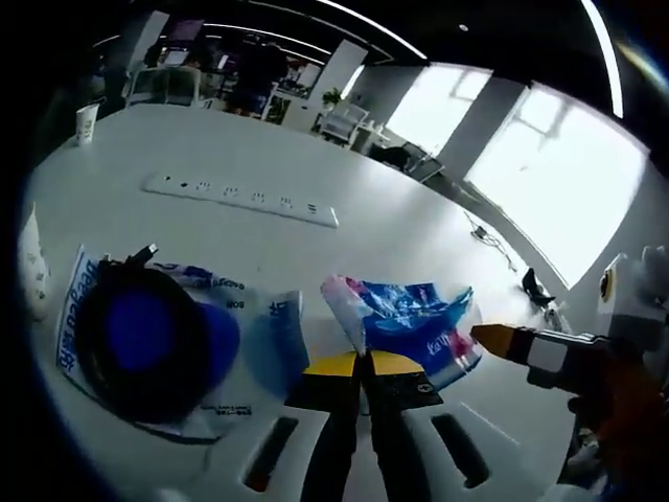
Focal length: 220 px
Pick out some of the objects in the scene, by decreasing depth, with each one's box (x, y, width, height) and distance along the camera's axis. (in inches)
1. green potted plant: [322, 88, 20, 23], 104.1 in
2. office chair: [320, 101, 49, 44], 101.7 in
3. office chair: [400, 141, 30, 34], 89.4 in
4. office chair: [407, 157, 37, 26], 70.2 in
5. white power strip: [142, 174, 197, 54], 12.3 in
6. blue white plastic bag: [321, 276, 160, 113], 5.6 in
7. blue white plastic bag: [55, 246, 253, 195], 5.3 in

